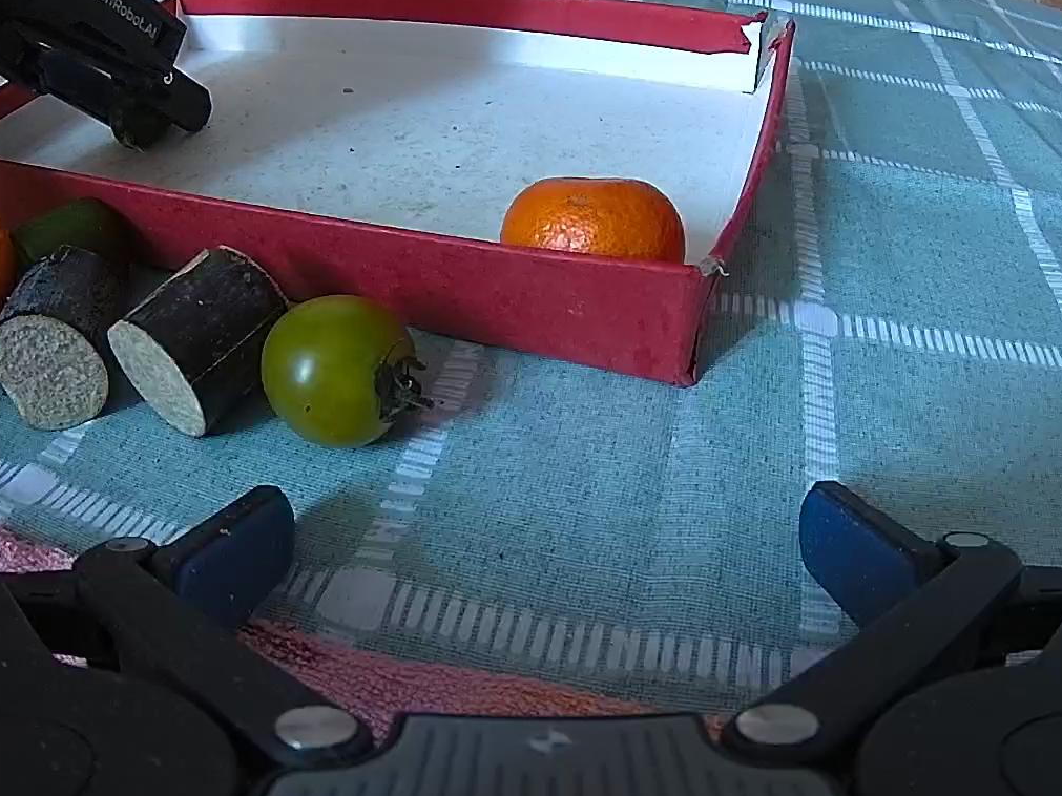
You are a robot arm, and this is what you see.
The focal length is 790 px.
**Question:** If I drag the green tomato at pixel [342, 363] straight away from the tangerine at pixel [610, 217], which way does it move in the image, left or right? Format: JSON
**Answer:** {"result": "left"}

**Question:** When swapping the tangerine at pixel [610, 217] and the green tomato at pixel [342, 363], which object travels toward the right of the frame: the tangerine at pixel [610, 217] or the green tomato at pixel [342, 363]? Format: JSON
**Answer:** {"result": "the green tomato"}

